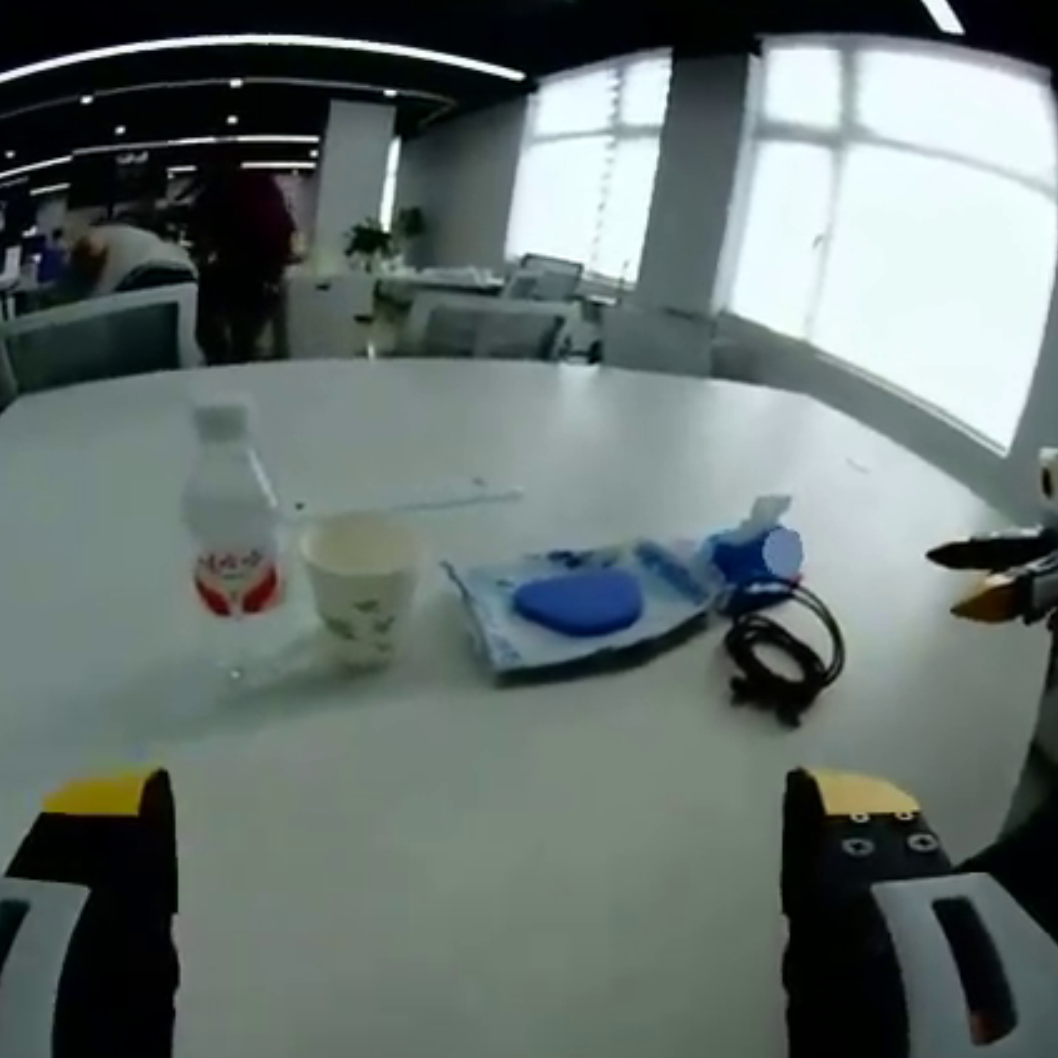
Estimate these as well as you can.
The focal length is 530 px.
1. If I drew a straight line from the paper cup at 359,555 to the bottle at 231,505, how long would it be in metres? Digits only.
0.094
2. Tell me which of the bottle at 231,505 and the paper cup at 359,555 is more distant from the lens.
paper cup
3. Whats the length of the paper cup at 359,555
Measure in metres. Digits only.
0.097
